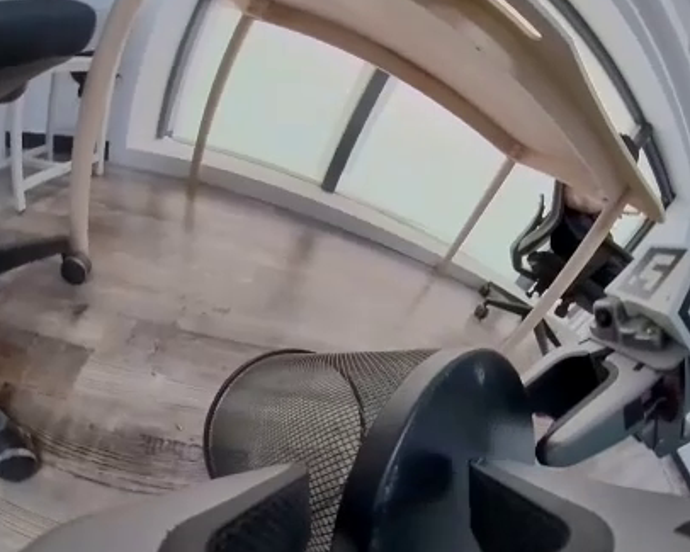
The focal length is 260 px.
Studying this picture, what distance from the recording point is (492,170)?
138.7 centimetres

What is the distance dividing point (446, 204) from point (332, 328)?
1.23 meters

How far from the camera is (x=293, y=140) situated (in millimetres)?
1336

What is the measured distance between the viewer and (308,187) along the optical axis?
1311 millimetres

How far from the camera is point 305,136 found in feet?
4.37

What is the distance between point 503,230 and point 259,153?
1562 mm

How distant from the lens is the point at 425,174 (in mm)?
1426

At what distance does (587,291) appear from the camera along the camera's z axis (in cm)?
78.3

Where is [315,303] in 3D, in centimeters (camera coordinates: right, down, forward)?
(-8.0, 7.1, 69.0)

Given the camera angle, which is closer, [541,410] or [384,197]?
[541,410]

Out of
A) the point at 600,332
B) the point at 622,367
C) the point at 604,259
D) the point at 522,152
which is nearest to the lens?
the point at 622,367

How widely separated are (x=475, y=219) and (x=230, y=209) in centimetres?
107.4

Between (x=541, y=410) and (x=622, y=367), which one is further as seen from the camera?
(x=541, y=410)

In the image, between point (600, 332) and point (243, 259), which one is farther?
point (243, 259)

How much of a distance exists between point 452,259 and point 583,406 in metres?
1.37

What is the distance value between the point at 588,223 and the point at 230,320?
4.544ft

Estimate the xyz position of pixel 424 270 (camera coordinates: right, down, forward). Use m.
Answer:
(0.390, -0.034, 1.255)

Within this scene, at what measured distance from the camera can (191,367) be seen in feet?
1.33

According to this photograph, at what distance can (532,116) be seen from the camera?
1.980 feet

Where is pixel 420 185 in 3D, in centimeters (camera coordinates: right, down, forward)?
(41.9, -53.5, 146.0)

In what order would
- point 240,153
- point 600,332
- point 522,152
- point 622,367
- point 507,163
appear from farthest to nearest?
1. point 240,153
2. point 507,163
3. point 522,152
4. point 600,332
5. point 622,367

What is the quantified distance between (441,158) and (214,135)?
47.30 inches

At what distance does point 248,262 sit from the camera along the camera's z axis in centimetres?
73.3
